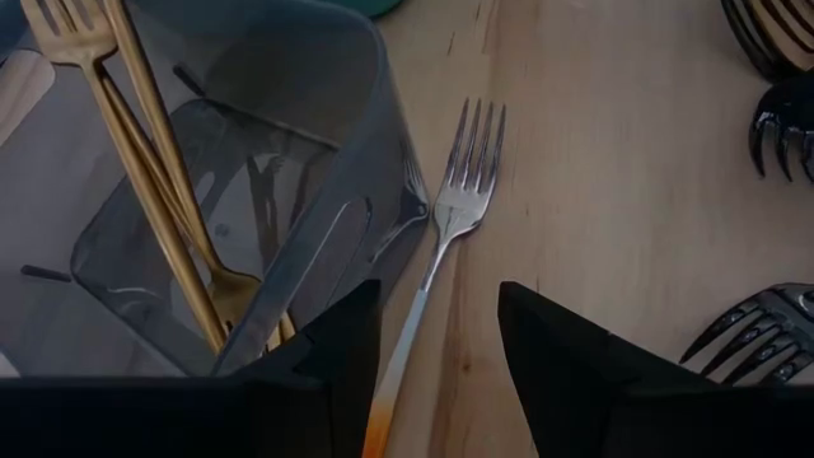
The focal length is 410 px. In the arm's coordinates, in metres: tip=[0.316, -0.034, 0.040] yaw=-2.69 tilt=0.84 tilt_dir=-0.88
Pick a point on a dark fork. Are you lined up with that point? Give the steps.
Dark fork: at (779, 309)
Where the gripper would land, going straight down: (470, 338)
Gap right in the image ≈ 0.096 m
Gap up in the image ≈ 0.002 m
Image right, in the arm's axes = (cos(yaw), sin(yaw)) = (cos(-2.69), sin(-2.69)) = (-0.900, -0.436)
Image up, in the arm's axes = (-sin(yaw), cos(yaw)) = (0.436, -0.900)
Move = gap right × image right + gap up × image up = 0.096 × (-0.900, -0.436) + 0.002 × (0.436, -0.900) = (-0.086, -0.044) m
New position = tip + move = (0.316, -0.034) + (-0.086, -0.044) = (0.230, -0.078) m
Distance to move = √((-0.086)² + (-0.044)²) = 0.097 m
Lined up (within 0.02 m)? 0.097 ≥ 0.02, so no
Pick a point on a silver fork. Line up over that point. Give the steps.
Silver fork: at (471, 178)
Where the gripper would land, going straight down: (470, 338)
Gap right in the image ≈ 0.005 m
Gap up in the image ≈ 0.064 m
Image right, in the arm's axes = (cos(yaw), sin(yaw)) = (cos(-2.69), sin(-2.69)) = (-0.900, -0.436)
Image up, in the arm's axes = (-sin(yaw), cos(yaw)) = (0.436, -0.900)
Move = gap right × image right + gap up × image up = 0.005 × (-0.900, -0.436) + 0.064 × (0.436, -0.900) = (0.023, -0.060) m
New position = tip + move = (0.316, -0.034) + (0.023, -0.060) = (0.339, -0.094) m
Distance to move = √(0.023² + (-0.060)²) = 0.064 m
Already lined up (within 0.02 m)? 0.064 ≥ 0.02, so no
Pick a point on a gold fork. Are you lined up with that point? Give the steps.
Gold fork: at (78, 45)
Where the gripper would land, going straight down: (470, 338)
Gap right in the image ≈ -0.138 m
Gap up in the image ≈ 0.107 m
Image right, in the arm's axes = (cos(yaw), sin(yaw)) = (cos(-2.69), sin(-2.69)) = (-0.900, -0.436)
Image up, in the arm's axes = (-sin(yaw), cos(yaw)) = (0.436, -0.900)
Move = gap right × image right + gap up × image up = -0.138 × (-0.900, -0.436) + 0.107 × (0.436, -0.900) = (0.171, -0.036) m
New position = tip + move = (0.316, -0.034) + (0.171, -0.036) = (0.487, -0.070) m
Distance to move = √(0.171² + (-0.036)²) = 0.175 m
Lined up (within 0.02 m)? 0.175 ≥ 0.02, so no
